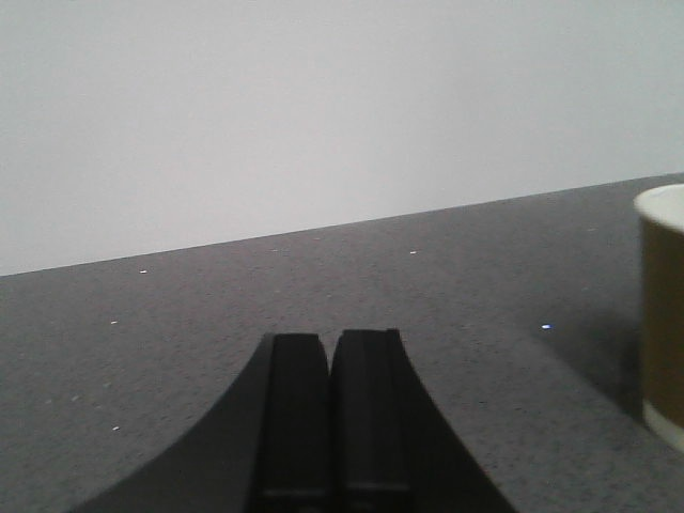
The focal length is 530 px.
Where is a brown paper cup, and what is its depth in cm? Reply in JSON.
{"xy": [658, 205], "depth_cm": 28.3}
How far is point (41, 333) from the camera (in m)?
0.459
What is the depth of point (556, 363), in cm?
35.9
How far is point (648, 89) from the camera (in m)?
0.702
